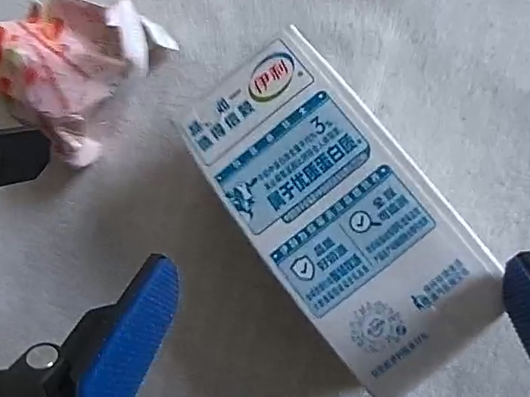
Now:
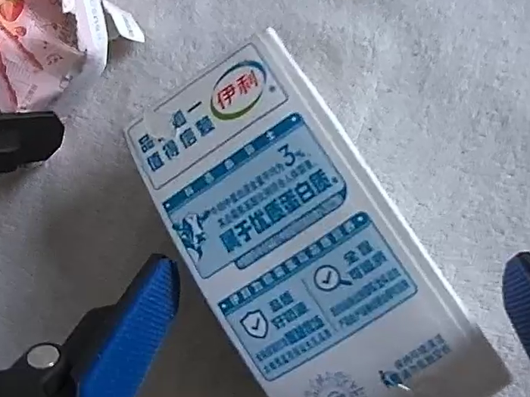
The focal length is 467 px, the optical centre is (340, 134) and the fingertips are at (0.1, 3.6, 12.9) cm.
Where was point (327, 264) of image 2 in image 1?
[360, 210]
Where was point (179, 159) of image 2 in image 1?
[225, 138]
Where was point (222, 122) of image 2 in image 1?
[260, 104]
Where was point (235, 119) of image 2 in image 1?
[271, 100]
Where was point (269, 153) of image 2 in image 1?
[302, 125]
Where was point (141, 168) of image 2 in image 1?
[193, 149]
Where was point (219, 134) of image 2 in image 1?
[258, 114]
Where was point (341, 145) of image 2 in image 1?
[362, 113]
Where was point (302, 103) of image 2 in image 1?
[326, 82]
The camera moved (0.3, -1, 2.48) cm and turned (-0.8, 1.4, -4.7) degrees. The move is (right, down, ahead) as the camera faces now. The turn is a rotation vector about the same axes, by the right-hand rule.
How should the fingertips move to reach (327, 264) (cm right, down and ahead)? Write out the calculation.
Same point in image 1: (360, 210)
Lens distortion: small
Without the rotation = (360, 210) rotated by (0.8, -1.4, 4.7) degrees = (343, 204)
Shift in y = 204 - 264 = -60 px
Pixels from centre = 204 - 134 = 70 px
Depth = (focal length * move down - pixels from centre * move ahead) / shift = (467 * (-1) - 70 * 2.48) / (-60) = (-467 - 173.6) / (-60) = -640.6 / (-60) = 10.7 cm
Right of the camera = (x - centre x) * depth / focal length = (327 - 340) * 10.7 / 467 = -0.3 cm
Down from the camera = (y - centre y) * depth / focal length = (264 - 134) * 10.7 / 467 = 3.0 cm
From the fingertips = (right, down, depth) - fingertips = (-0.3, 3.0, 10.7) - (0.1, 3.6, 12.9) = (-0.4, -0.6, -2.2) cm
If I closed now, would that point be between the fingertips? maybe
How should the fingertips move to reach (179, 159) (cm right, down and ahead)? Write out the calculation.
Same point in image 1: (225, 138)
Lens distortion: small
Without the rotation = (225, 138) rotated by (0.8, -1.4, 4.7) degrees = (213, 122)
Shift in y = 122 - 159 = -37 px
Pixels from centre = 122 - 134 = -12 px
Depth = (focal length * move down - pixels from centre * move ahead) / shift = (467 * (-1) - (-12) * 2.48) / (-37) = (-467 - (-29.76)) / (-37) = -437.24 / (-37) = 11.8 cm
Right of the camera: about -4.3 cm
Down from the camera: about 0.7 cm
From the fingertips = (right, down, depth) - fingertips = (-4.3, 0.7, 11.8) - (0.1, 3.6, 12.9) = (-4.4, -2.9, -1.1) cm
If I closed now, would that point be between the fingertips? no
